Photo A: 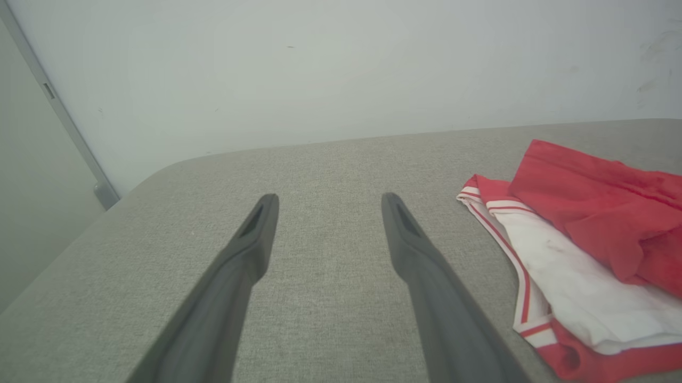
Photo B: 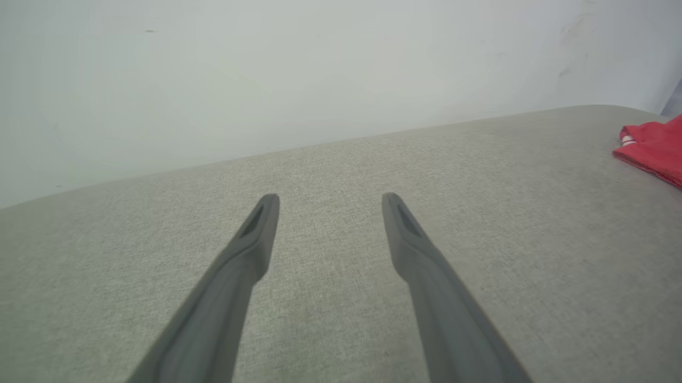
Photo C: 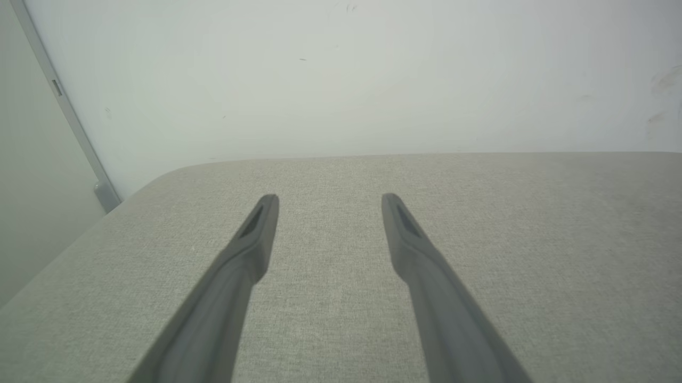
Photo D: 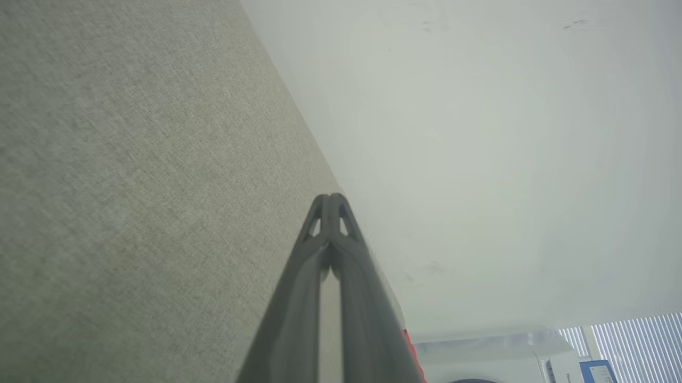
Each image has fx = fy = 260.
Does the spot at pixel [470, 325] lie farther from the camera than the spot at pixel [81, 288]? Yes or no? Yes.
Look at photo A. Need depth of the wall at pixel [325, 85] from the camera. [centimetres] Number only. 61
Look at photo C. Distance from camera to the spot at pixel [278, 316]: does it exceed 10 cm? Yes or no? Yes.
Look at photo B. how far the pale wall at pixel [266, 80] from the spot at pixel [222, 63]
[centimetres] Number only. 8
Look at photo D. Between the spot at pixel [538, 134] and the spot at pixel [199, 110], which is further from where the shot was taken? spot at pixel [538, 134]
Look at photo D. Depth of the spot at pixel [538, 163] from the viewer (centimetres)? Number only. 63
